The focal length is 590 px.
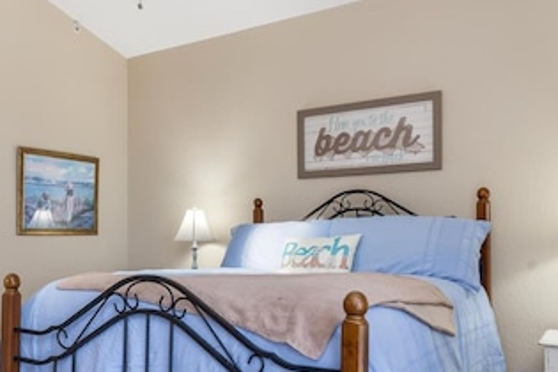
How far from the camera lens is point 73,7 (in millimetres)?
4401

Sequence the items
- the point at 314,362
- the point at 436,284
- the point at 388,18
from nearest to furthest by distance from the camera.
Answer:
the point at 314,362
the point at 436,284
the point at 388,18

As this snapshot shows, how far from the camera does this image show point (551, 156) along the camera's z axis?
3.41 metres

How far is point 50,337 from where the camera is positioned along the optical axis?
85.3 inches

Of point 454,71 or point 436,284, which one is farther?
point 454,71

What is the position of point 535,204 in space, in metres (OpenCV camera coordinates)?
(1.39, 0.12, 3.41)

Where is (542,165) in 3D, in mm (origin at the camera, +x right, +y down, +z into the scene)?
(1423, -95, 3423)

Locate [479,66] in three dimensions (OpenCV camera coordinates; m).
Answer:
(1.14, -0.67, 3.65)

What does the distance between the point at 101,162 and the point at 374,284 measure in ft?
10.5

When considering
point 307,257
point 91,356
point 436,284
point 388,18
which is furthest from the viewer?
point 388,18

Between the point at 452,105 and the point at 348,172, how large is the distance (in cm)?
74

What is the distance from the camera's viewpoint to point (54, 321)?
7.13 feet

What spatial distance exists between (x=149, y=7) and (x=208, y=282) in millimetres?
2928

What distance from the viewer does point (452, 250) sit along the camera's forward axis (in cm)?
312

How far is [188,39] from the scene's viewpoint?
467 centimetres

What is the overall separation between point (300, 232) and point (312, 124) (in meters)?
0.88

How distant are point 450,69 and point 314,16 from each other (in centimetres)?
102

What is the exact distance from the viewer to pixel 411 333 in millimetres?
1924

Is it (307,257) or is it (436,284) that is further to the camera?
(307,257)

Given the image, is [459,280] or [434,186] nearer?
[459,280]

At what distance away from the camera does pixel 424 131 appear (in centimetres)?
375

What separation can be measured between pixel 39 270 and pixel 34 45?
64.0 inches

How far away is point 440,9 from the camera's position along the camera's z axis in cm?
378
